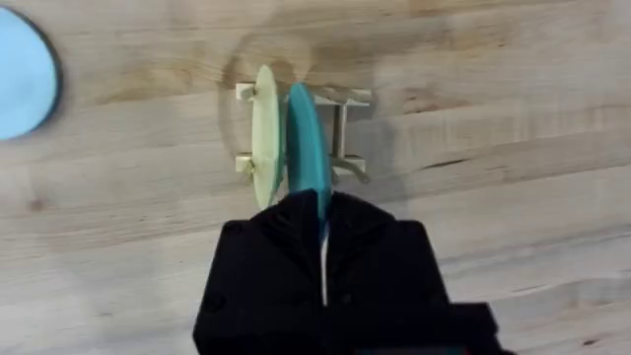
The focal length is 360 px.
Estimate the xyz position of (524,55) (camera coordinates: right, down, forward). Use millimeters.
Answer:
(208, -119, 367)

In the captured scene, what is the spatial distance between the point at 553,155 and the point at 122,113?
446 millimetres

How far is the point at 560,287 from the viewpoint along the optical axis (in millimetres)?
441

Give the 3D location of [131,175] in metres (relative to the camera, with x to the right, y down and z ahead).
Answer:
(-0.180, 0.003, 0.345)

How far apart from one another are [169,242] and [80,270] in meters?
0.09

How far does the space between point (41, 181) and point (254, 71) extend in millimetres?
225

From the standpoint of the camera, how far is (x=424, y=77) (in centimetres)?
35.9

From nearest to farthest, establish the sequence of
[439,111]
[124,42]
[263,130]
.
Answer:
[263,130] → [124,42] → [439,111]

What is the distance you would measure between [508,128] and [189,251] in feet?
1.17

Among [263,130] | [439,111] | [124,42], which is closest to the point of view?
[263,130]

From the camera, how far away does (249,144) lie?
0.35 metres

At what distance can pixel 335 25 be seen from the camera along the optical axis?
1.107ft

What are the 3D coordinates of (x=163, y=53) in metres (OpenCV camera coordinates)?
(-0.141, -0.107, 0.324)

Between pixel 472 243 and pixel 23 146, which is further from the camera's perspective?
pixel 472 243

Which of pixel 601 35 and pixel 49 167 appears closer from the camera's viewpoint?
pixel 49 167

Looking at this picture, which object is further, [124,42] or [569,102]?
[569,102]

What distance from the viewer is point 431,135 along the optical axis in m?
0.37

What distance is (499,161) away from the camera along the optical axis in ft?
1.28

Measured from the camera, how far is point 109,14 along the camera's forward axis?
1.025ft

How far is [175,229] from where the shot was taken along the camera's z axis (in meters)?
0.36

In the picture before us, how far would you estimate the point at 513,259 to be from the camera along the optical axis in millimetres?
422

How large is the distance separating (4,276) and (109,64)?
23.5 cm

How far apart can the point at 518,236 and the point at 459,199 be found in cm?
9.0
